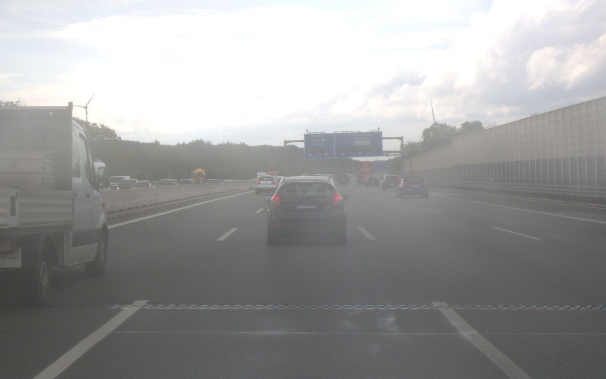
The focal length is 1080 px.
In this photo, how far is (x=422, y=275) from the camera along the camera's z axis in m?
15.9

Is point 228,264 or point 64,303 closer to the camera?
point 64,303

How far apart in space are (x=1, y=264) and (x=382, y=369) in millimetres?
3930

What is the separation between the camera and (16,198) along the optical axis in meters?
10.6

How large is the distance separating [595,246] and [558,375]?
569 inches

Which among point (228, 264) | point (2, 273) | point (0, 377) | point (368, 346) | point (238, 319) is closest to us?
point (0, 377)

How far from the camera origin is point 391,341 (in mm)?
9824

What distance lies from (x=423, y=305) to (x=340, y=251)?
8.02 m

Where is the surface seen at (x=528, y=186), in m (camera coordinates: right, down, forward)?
(15.52, 0.06, 73.92)

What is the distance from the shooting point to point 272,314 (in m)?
11.6

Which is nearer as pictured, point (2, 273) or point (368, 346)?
point (368, 346)

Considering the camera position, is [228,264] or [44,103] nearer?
[44,103]

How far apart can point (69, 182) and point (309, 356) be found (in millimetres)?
5535

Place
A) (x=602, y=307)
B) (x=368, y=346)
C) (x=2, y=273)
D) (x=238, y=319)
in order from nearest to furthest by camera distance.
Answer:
(x=368, y=346), (x=2, y=273), (x=238, y=319), (x=602, y=307)

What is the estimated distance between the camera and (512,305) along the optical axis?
40.7ft

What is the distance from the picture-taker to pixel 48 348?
936cm

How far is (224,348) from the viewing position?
9.38 m

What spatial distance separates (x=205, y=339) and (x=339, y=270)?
7.02 metres

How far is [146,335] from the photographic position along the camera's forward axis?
33.5 ft

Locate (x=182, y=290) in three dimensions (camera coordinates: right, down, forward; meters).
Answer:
(-1.54, 1.34, 13.99)

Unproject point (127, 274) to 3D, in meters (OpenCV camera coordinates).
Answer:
(-2.59, 1.32, 16.16)

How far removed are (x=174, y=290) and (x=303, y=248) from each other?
7.49 m

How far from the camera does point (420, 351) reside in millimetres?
9137
